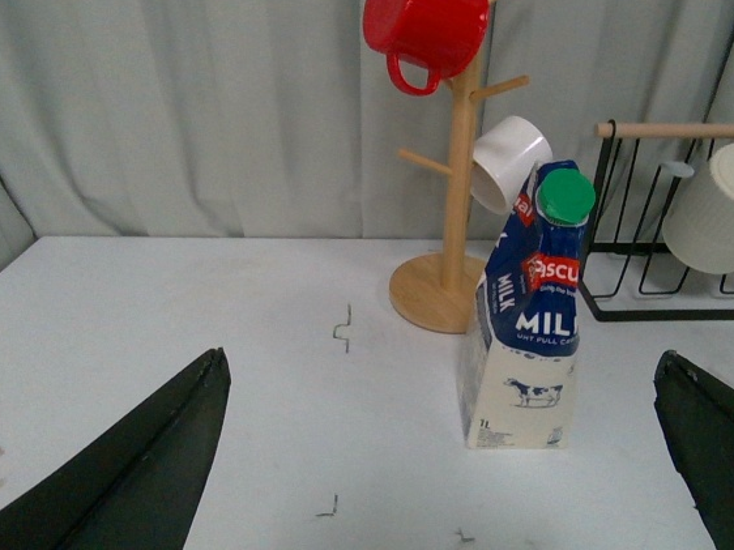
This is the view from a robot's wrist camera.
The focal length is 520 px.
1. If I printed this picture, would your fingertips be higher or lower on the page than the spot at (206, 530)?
Higher.
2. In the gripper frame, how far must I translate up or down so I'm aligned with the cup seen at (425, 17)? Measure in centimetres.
Up by 2.6 cm.
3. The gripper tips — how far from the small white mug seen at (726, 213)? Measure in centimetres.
42.2 cm.
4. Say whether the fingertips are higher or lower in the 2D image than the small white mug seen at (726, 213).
Lower.
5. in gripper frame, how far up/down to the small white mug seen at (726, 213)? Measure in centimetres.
Down by 12.0 cm.
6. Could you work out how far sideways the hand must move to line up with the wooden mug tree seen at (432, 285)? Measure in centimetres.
Right by 4.0 cm.
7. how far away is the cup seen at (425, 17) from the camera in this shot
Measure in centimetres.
35.1 cm.
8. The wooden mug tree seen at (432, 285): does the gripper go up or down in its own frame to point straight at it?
Down.
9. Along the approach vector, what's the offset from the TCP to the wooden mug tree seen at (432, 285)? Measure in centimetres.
36.1 cm.
